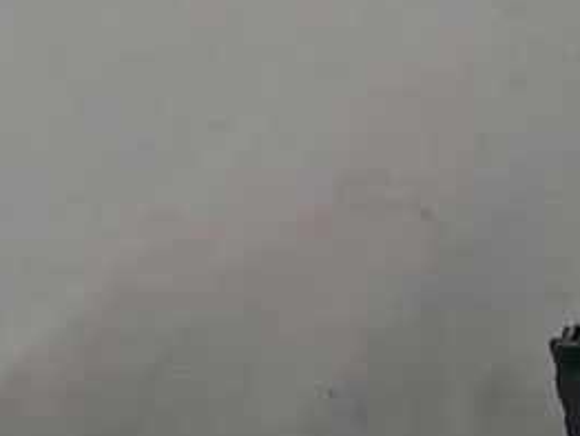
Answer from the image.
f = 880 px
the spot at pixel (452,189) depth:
15.1 centimeters
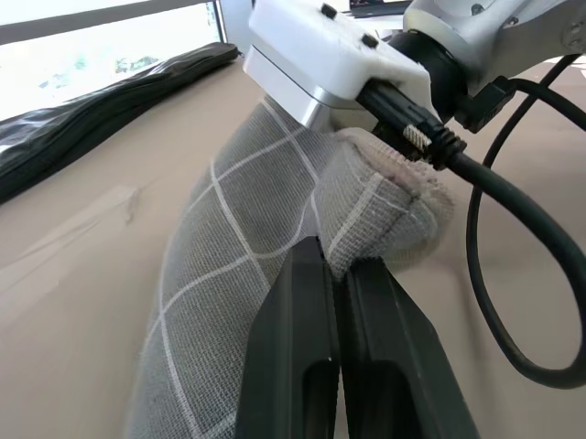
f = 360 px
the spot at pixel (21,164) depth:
33.2 centimeters
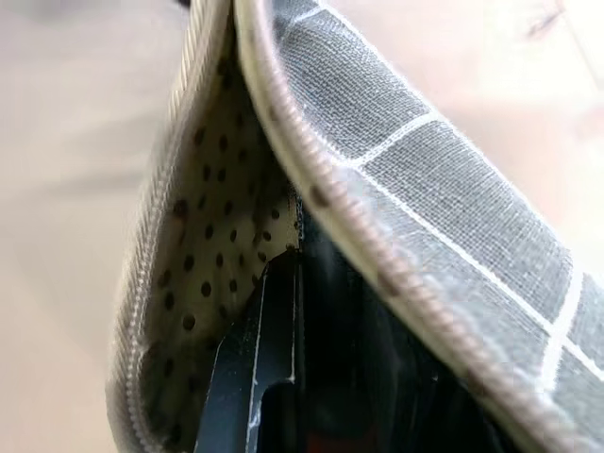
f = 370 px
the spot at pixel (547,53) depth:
19.8 centimeters
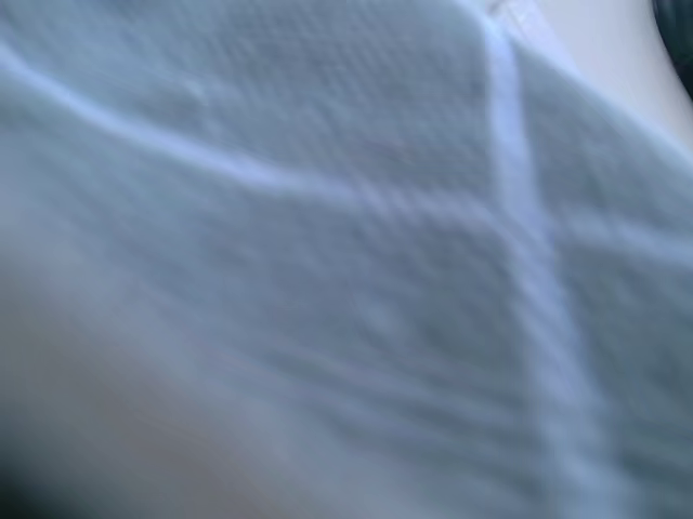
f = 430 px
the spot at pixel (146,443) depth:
9.1 centimeters
